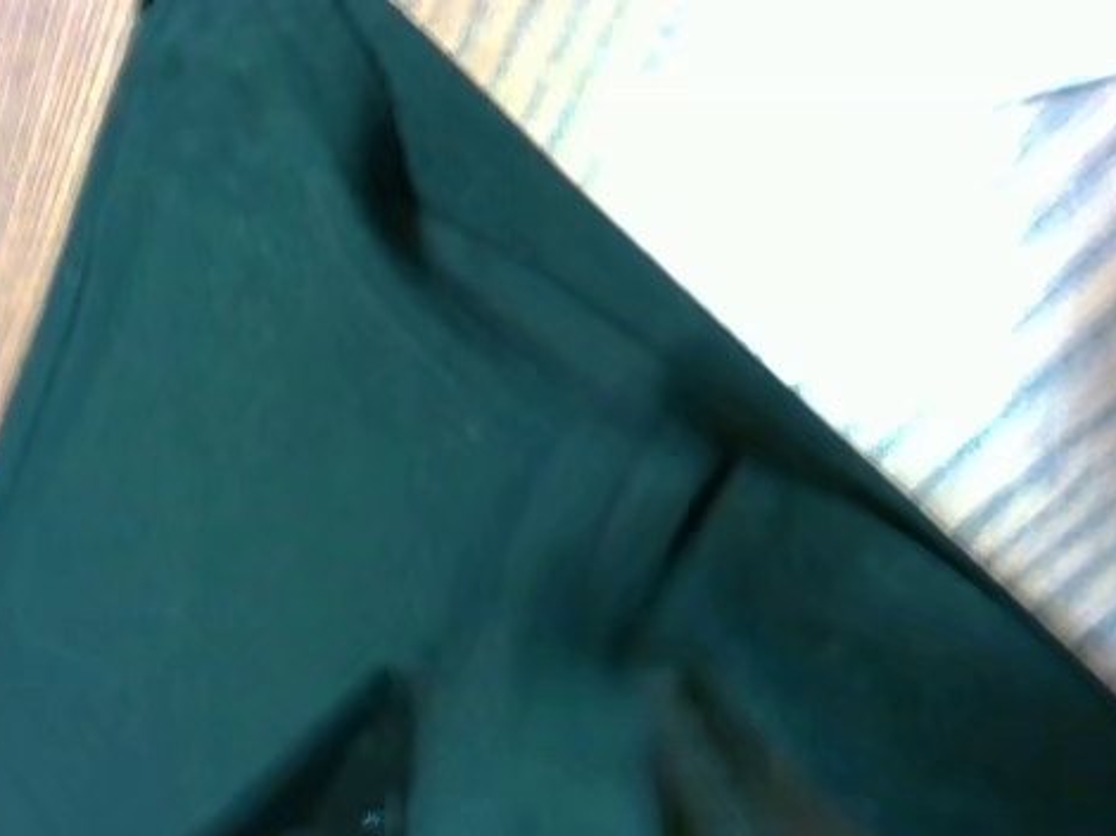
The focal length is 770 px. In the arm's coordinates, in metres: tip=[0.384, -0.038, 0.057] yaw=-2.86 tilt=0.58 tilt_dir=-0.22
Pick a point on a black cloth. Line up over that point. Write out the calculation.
Black cloth: pixel (252, 407)
Where the gripper would land: (700, 554)
Gap right in the picture ≈ -0.130 m
Gap up in the picture ≈ 0.019 m
Picture right, in the arm's axes = (cos(yaw), sin(yaw)) = (cos(-2.86), sin(-2.86)) = (-0.961, -0.278)
Picture up, in the arm's axes = (-sin(yaw), cos(yaw)) = (0.278, -0.961)
Move = gap right × picture right + gap up × picture up = -0.130 × (-0.961, -0.278) + 0.019 × (0.278, -0.961) = (0.130, 0.018) m
Target = tip + move = (0.384, -0.038) + (0.130, 0.018) = (0.514, -0.020) m
Length of the move = √(0.130² + 0.018²) = 0.131 m
Lined up before moving (within 0.02 m)? 0.131 ≥ 0.02, so no
